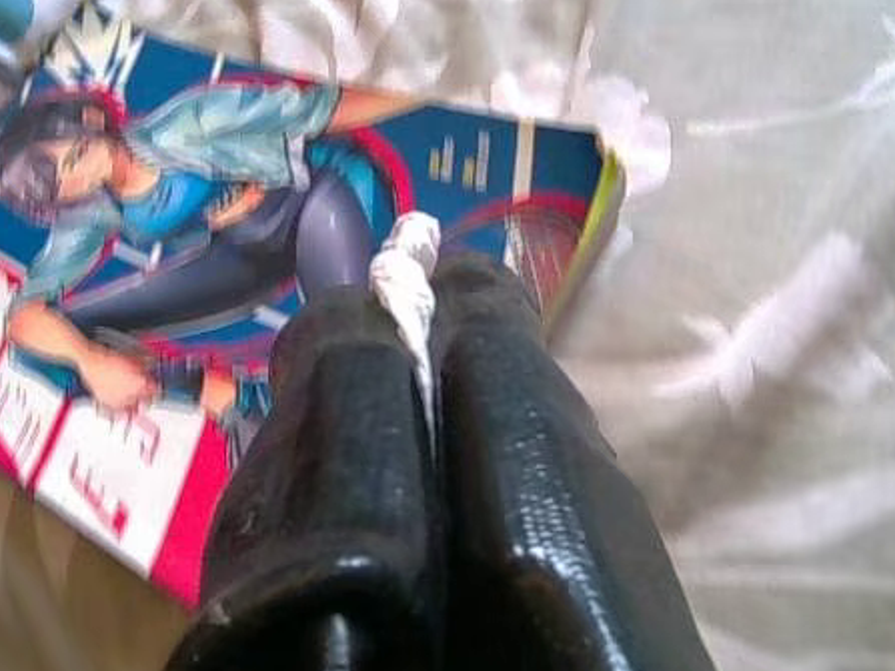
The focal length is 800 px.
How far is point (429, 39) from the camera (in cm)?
23.8
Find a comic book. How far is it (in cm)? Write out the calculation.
Pixel: (83, 305)
Opposite edges: (47, 503), (373, 93)
Span in pixels = √((373 − 47)² + (503 − 93)²) = 524 px
True span ≈ 13.4 cm
Depth = focal length × true span ÷ span in pixels = 800 × 13.4 ÷ 524 = 20.5 cm
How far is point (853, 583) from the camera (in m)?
0.152
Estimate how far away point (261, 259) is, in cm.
20.1
